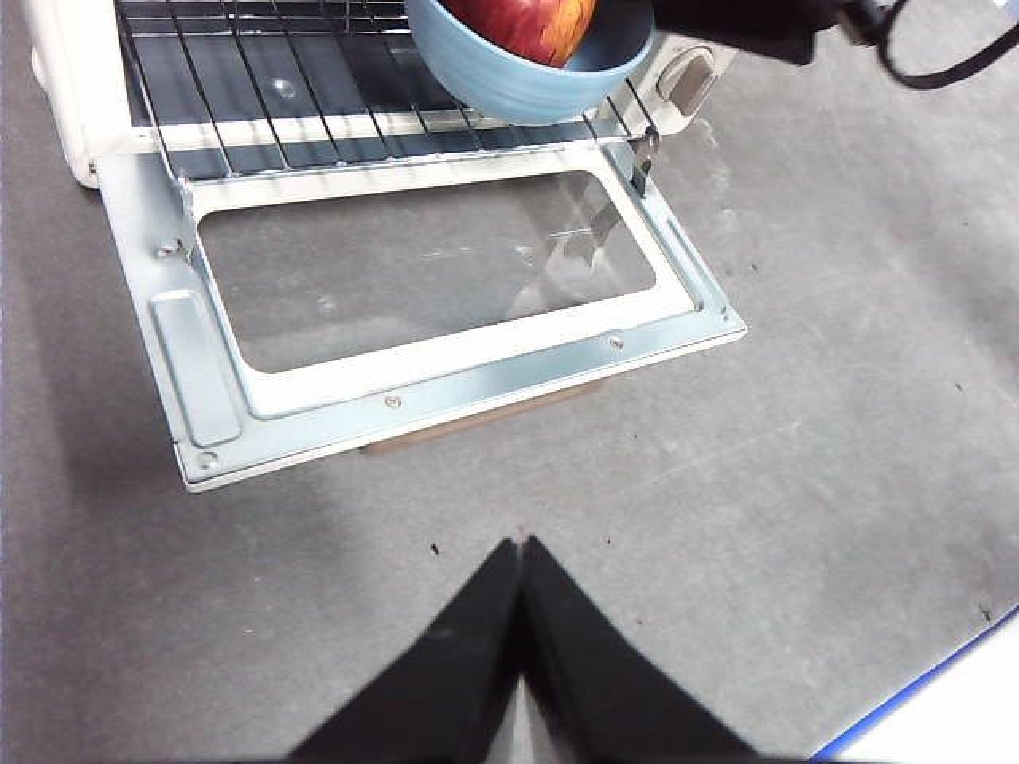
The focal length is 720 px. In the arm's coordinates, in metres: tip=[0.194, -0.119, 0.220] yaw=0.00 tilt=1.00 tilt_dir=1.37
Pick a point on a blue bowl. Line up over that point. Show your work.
Blue bowl: at (511, 88)
Where the gripper would land: (373, 748)
Offset right in the image ≈ 0.016 m
Offset up in the image ≈ 0.242 m
Image right, in the arm's axes = (cos(yaw), sin(yaw)) = (cos(0.00), sin(0.00)) = (1.000, 0.000)
Image up, in the arm's axes = (-sin(yaw), cos(yaw)) = (0.000, 1.000)
Move = offset right × image right + offset up × image up = 0.016 × (1.000, 0.000) + 0.242 × (0.000, 1.000) = (0.016, 0.242) m
New position = tip + move = (0.194, -0.119) + (0.016, 0.242) = (0.210, 0.123) m
Length of the move = √(0.016² + 0.242²) = 0.243 m
Lined up before moving (within 0.02 m)? 0.243 ≥ 0.02, so no
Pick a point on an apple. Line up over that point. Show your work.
Apple: at (538, 31)
Where the gripper would land: (373, 748)
Offset right in the image ≈ 0.025 m
Offset up in the image ≈ 0.272 m
Image right, in the arm's axes = (cos(yaw), sin(yaw)) = (cos(0.00), sin(0.00)) = (1.000, 0.000)
Image up, in the arm's axes = (-sin(yaw), cos(yaw)) = (0.000, 1.000)
Move = offset right × image right + offset up × image up = 0.025 × (1.000, 0.000) + 0.272 × (0.000, 1.000) = (0.025, 0.272) m
New position = tip + move = (0.194, -0.119) + (0.025, 0.272) = (0.219, 0.153) m
Length of the move = √(0.025² + 0.272²) = 0.273 m
Lined up before moving (within 0.02 m)? 0.273 ≥ 0.02, so no
